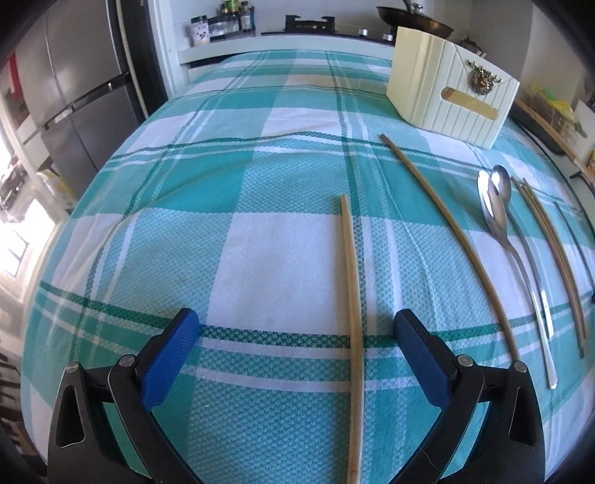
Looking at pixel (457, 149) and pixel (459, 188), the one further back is pixel (457, 149).
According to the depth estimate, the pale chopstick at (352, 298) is 11.6 cm from the camera.
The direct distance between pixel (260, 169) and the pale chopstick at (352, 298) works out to 11.7 cm.
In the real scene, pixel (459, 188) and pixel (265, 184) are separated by 17.5 cm, point to point.
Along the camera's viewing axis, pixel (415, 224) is 14.4 cm out.
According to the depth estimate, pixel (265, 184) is 16.3 cm from the camera.
